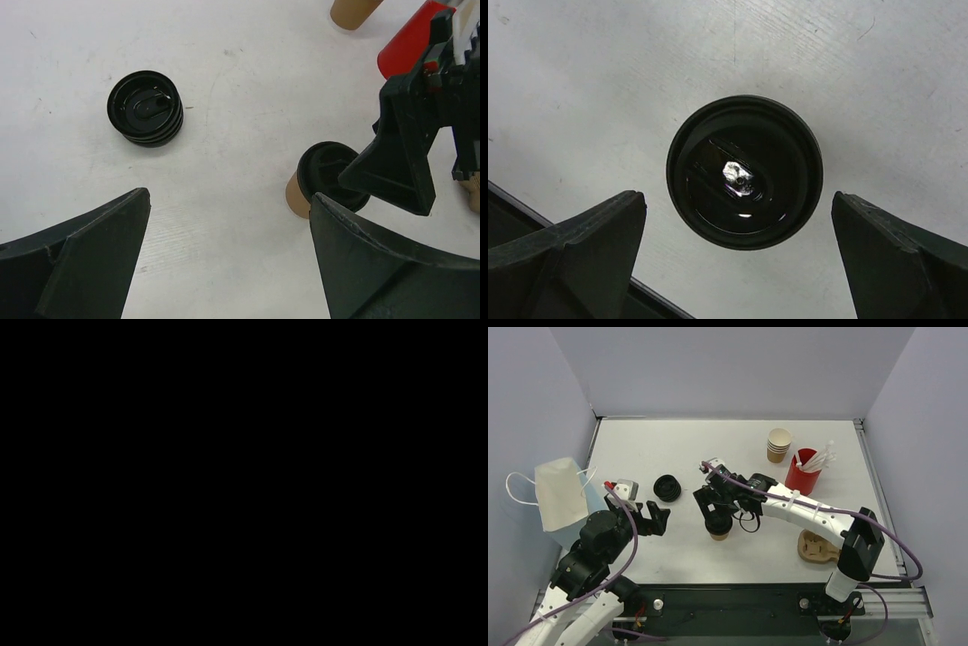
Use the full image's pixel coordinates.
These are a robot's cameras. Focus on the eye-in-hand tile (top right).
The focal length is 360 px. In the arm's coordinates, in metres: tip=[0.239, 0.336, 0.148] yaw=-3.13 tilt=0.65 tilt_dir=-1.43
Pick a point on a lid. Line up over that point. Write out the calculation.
Lid: at (745, 171)
Where the gripper would land: (739, 156)
Error right in the image: about 0.003 m
Error up in the image: about -0.008 m
Image right, in the arm's axes = (cos(yaw), sin(yaw)) = (cos(-3.13), sin(-3.13)) = (-1.000, -0.012)
Image up, in the arm's axes = (-sin(yaw), cos(yaw)) = (0.012, -1.000)
Move = error right * image right + error up * image up = 0.003 * (-1.000, -0.012) + (-0.008) * (0.012, -1.000) = (-0.003, 0.008) m
Target = tip + move = (0.239, 0.336) + (-0.003, 0.008) = (0.236, 0.344) m
Length of the move = sqrt((-0.003)^2 + 0.008^2) = 0.009 m
Lined up before the move (within 0.02 m)? 0.009 < 0.02, so yes
